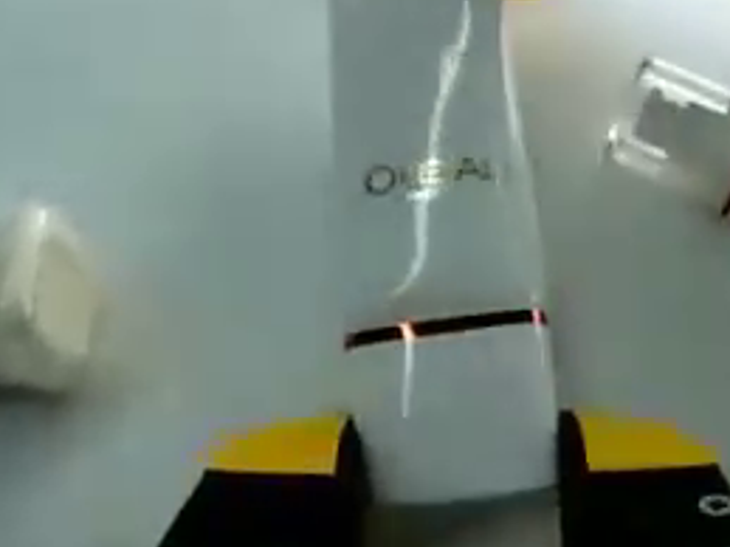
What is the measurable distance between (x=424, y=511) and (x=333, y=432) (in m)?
0.032

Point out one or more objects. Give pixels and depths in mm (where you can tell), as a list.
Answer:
- clear cap (694, 131)
- white squeeze tube (432, 210): 122 mm

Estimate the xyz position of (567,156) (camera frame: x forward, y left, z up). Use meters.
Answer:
(0.168, -0.060, 0.034)

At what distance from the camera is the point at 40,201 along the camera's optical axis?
0.175 metres

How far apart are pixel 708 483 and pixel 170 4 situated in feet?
0.807

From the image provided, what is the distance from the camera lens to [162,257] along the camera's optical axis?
0.162 m

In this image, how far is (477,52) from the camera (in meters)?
0.135

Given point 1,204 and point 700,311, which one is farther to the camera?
point 1,204

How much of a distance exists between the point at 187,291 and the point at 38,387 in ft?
0.166

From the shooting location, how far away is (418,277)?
11.8cm

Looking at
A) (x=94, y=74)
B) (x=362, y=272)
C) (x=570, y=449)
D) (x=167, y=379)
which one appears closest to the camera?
(x=570, y=449)

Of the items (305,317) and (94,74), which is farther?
(94,74)

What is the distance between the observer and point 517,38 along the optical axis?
19.7 cm

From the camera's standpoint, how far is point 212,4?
222 millimetres

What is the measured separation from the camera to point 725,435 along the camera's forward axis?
0.399ft

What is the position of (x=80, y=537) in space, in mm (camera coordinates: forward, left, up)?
(124, 70, -66)

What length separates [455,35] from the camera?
0.453ft

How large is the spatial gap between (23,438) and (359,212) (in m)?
0.108
